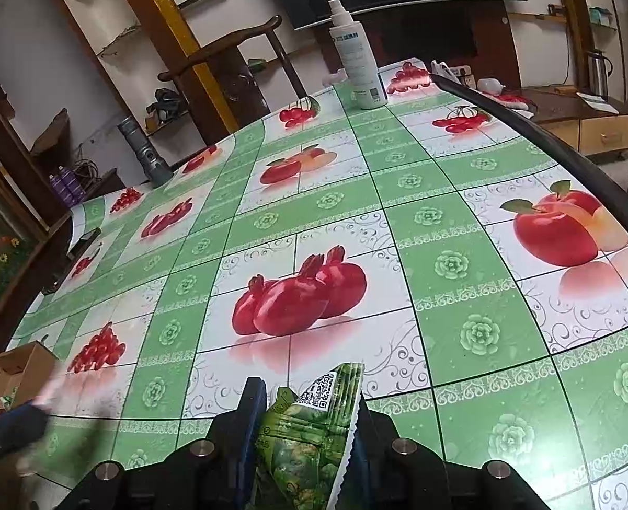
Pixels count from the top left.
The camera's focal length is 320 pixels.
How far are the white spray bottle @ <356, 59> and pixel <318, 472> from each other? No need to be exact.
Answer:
Approximately 0.46 m
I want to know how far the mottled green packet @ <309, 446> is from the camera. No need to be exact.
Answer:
Approximately 0.09 m
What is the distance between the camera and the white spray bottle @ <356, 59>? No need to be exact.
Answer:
Approximately 0.38 m
